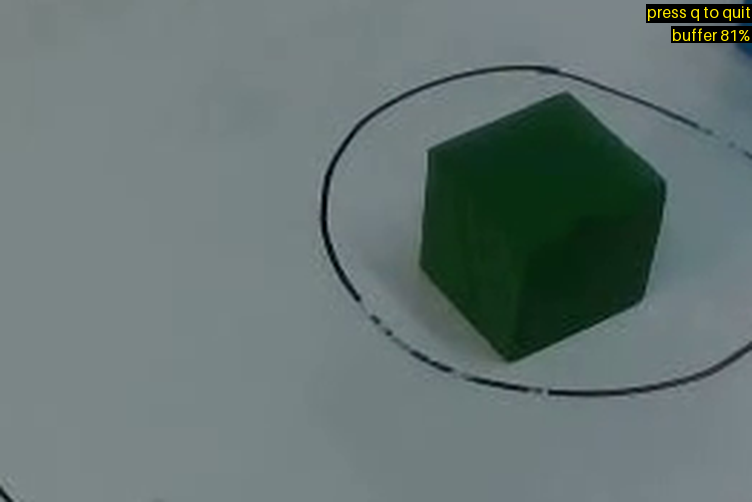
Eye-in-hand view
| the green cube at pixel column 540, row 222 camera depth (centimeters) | 49.4 |
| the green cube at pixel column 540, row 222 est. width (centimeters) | 7.4 |
